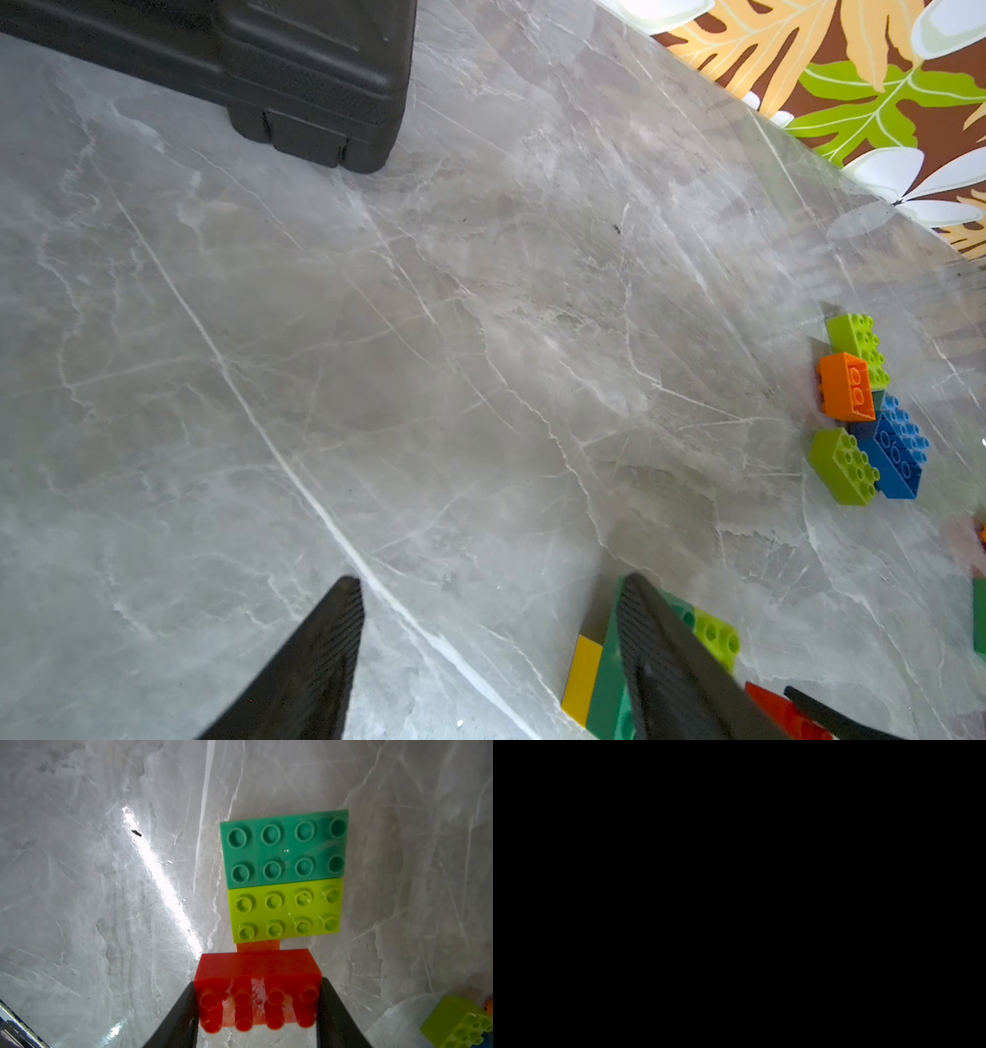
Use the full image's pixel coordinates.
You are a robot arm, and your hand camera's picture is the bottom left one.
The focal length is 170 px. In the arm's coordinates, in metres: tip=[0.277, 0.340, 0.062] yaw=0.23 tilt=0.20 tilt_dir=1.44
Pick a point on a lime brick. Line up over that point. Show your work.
Lime brick: pixel (284, 910)
Where the gripper would land: (246, 992)
Offset right in the image ≈ 0.023 m
Offset up in the image ≈ 0.040 m
Image right, in the arm's axes = (cos(yaw), sin(yaw)) = (cos(0.23), sin(0.23)) = (0.974, 0.228)
Image up, in the arm's axes = (-sin(yaw), cos(yaw)) = (-0.228, 0.974)
Move = offset right × image right + offset up × image up = 0.023 × (0.974, 0.228) + 0.040 × (-0.228, 0.974) = (0.013, 0.044) m
New position = tip + move = (0.277, 0.340) + (0.013, 0.044) = (0.290, 0.384) m
Distance to move = √(0.013² + 0.044²) = 0.046 m
Lined up already (within 0.02 m)? 0.046 ≥ 0.02, so no
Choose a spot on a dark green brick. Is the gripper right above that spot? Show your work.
Dark green brick: pixel (284, 849)
Where the gripper would land: (246, 992)
Offset right in the image ≈ 0.019 m
Offset up in the image ≈ 0.071 m
Image right, in the arm's axes = (cos(yaw), sin(yaw)) = (cos(0.23), sin(0.23)) = (0.974, 0.228)
Image up, in the arm's axes = (-sin(yaw), cos(yaw)) = (-0.228, 0.974)
Move = offset right × image right + offset up × image up = 0.019 × (0.974, 0.228) + 0.071 × (-0.228, 0.974) = (0.002, 0.073) m
New position = tip + move = (0.277, 0.340) + (0.002, 0.073) = (0.279, 0.413) m
Distance to move = √(0.002² + 0.073²) = 0.073 m
Lined up (within 0.02 m)? 0.073 ≥ 0.02, so no
